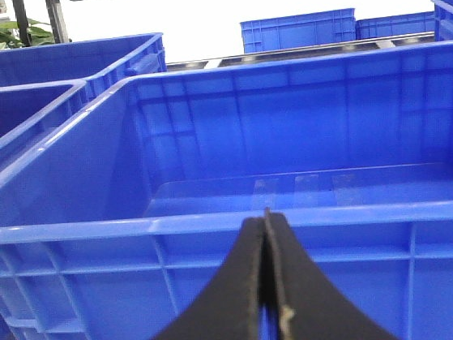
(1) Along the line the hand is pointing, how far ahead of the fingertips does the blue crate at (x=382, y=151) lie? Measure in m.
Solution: 0.373 m
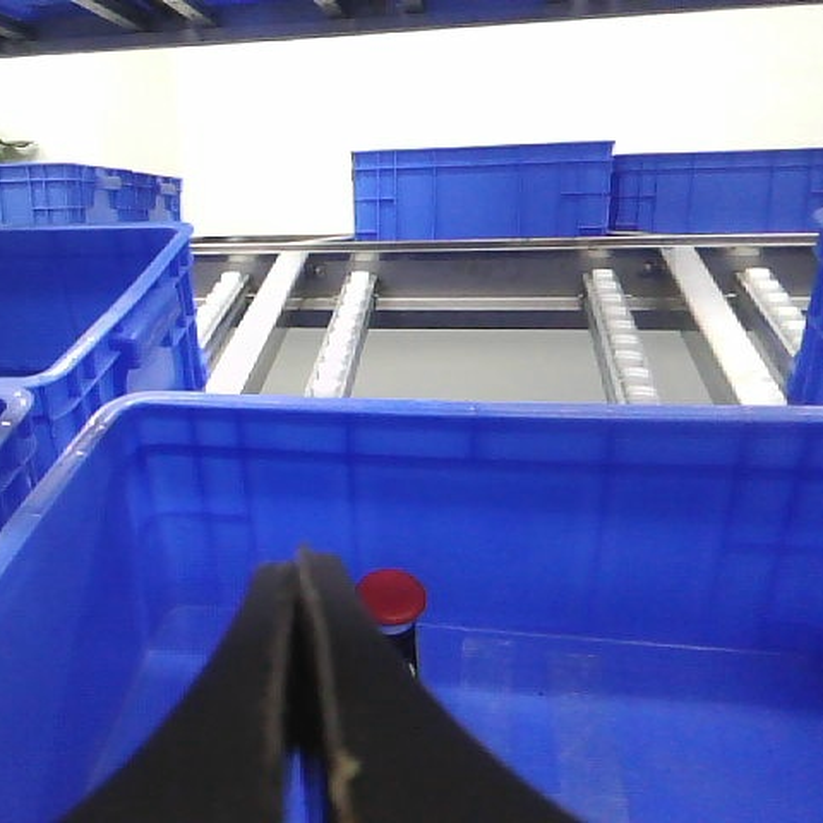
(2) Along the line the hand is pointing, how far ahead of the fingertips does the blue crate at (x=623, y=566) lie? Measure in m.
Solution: 0.306 m
